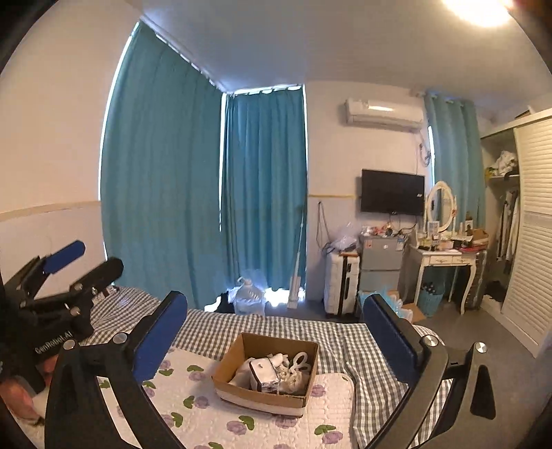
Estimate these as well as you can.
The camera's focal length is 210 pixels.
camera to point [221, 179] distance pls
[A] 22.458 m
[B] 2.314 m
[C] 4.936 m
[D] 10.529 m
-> B
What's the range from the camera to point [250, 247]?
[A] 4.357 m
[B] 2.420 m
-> B
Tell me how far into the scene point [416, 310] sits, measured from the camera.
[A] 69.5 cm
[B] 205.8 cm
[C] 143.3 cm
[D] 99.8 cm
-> C
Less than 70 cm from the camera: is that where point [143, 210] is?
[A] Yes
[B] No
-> B
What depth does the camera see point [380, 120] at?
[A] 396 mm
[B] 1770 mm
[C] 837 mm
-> B
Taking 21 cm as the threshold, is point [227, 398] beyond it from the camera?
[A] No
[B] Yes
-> B
